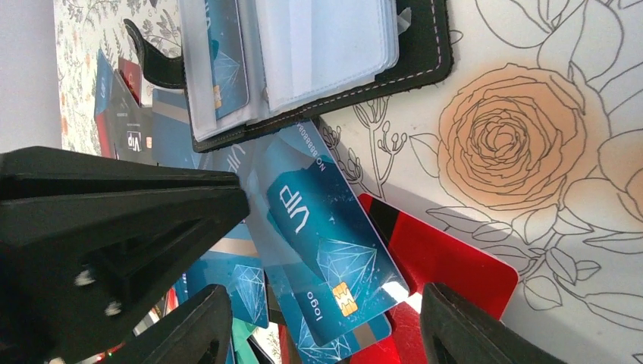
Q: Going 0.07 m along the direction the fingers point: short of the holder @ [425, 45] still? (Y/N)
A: N
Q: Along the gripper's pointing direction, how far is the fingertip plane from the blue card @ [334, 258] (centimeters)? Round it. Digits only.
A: 3
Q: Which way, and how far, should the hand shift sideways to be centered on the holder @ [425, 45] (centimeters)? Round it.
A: right 3
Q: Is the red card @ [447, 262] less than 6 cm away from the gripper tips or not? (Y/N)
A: Y
